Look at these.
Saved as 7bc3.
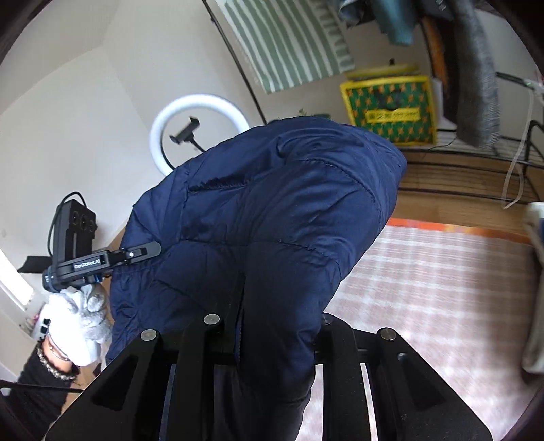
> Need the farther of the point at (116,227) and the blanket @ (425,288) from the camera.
The point at (116,227).
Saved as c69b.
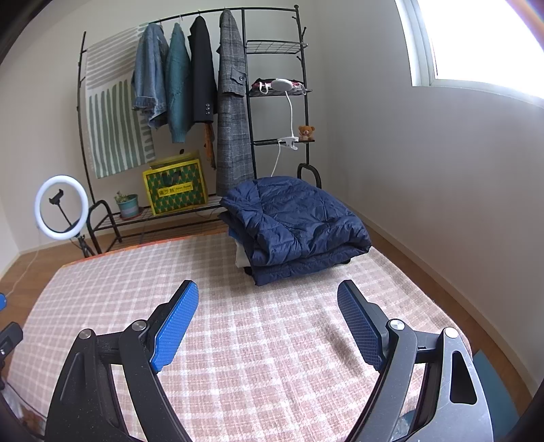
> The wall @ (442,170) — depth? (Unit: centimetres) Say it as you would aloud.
Sixty-five centimetres.
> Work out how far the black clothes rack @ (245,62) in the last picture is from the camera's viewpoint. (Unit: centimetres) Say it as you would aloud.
Seventy-four centimetres.
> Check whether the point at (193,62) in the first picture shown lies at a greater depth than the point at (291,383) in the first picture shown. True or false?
True.
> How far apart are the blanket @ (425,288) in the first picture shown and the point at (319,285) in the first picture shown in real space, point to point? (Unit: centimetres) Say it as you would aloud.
Twenty-four centimetres.
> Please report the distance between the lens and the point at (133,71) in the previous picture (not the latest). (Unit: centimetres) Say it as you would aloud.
One hundred fifty-seven centimetres.
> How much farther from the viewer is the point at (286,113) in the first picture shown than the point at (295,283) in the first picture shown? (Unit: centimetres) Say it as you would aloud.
Ninety-nine centimetres.
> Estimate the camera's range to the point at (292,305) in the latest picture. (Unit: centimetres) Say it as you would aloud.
Thirty-nine centimetres.
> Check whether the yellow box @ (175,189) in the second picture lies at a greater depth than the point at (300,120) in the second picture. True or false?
False.
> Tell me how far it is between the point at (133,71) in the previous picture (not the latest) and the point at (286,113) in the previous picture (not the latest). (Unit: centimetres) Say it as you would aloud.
Two hundred thirteen centimetres.
